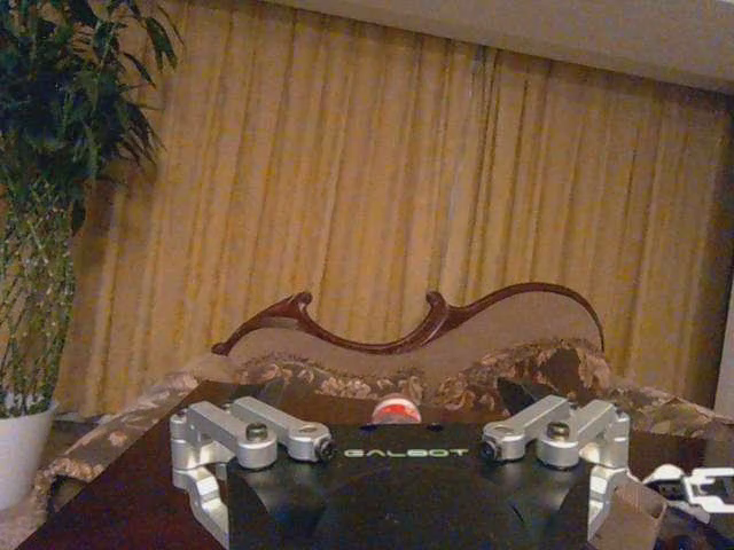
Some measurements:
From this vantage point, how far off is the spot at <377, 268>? I'd estimate 2.463m.
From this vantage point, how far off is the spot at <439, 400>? I'd estimate 1.685m.
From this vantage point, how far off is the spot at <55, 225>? I'd estimate 1.681m.
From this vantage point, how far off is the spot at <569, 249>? I'd estimate 2.578m.
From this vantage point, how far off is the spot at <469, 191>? I'd estimate 2.491m.
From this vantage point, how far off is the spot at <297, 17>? I'd estimate 2.370m.
